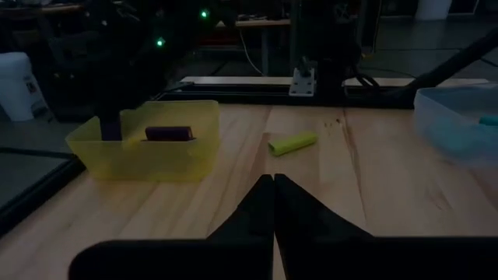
Please say which way the yellow bin located at (132, 159) must be moved horizontally for it to be centred in this photo.
=> Right
To come in line with the gripper, should the lime green block located at (282, 146) be moved right or left in this photo?
=> Left
do the fingertips overshoot the yellow bin located at (132, 159) when the gripper goes 300 mm forward? Reply YES or NO.
=> YES
